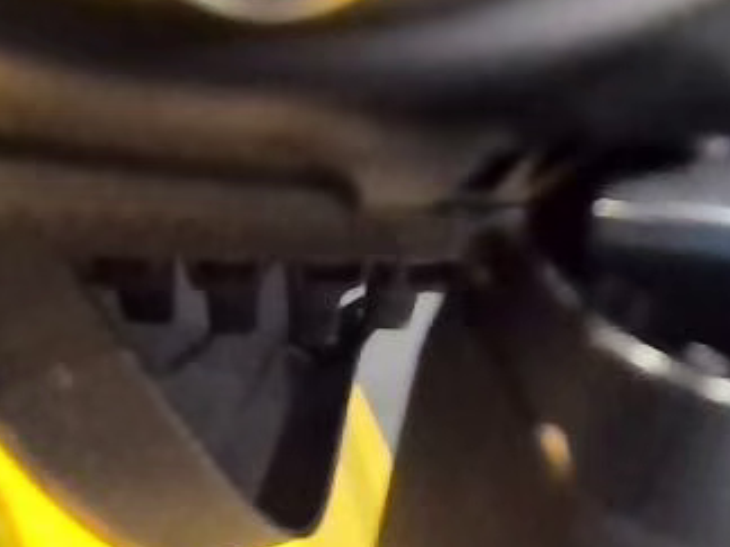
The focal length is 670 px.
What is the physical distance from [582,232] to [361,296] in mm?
69

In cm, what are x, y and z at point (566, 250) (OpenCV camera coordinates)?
(1.6, -0.1, 5.7)

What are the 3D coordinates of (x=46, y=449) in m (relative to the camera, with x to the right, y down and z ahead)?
(-0.070, 0.038, 0.138)

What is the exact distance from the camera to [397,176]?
0.060 m

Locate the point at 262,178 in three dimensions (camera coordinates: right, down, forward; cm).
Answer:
(-0.9, -0.8, 6.0)

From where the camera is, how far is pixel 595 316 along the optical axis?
0.177 feet

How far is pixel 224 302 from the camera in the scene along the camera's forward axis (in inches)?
4.11

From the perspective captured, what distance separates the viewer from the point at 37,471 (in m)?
0.141

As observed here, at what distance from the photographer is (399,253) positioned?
73mm

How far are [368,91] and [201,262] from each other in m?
0.039

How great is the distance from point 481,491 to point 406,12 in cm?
3.8

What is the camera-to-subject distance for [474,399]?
61 mm

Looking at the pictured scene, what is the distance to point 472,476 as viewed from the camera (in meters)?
0.060

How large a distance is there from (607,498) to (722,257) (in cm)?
2.1

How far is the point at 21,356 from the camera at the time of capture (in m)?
0.131

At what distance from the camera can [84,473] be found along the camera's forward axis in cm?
14.0
